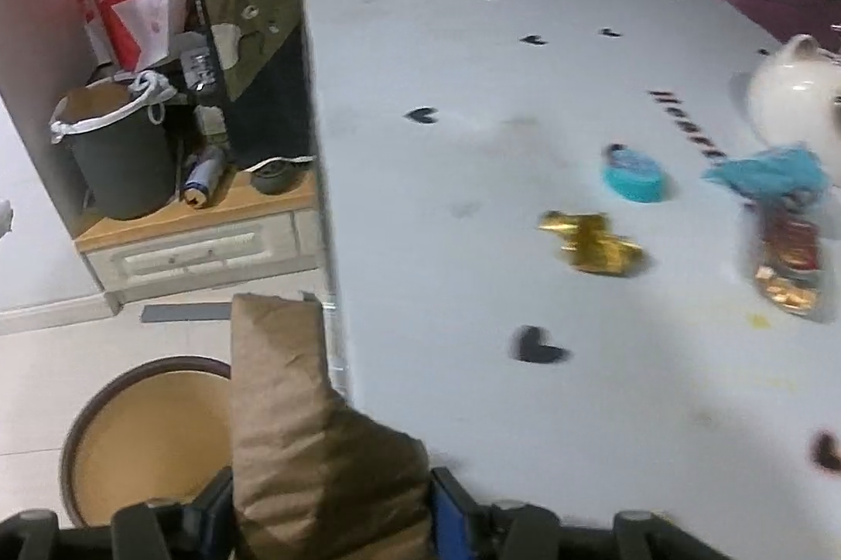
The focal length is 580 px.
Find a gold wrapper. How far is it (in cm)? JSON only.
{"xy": [589, 246], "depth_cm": 33.9}
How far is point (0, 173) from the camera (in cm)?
103.4
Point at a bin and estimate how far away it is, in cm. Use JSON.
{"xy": [142, 443], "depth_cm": 68.5}
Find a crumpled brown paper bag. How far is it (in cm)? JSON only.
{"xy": [320, 459], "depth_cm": 11.2}
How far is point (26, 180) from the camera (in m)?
1.060
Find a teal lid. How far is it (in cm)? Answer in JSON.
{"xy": [632, 175], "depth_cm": 37.7}
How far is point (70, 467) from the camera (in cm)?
57.2
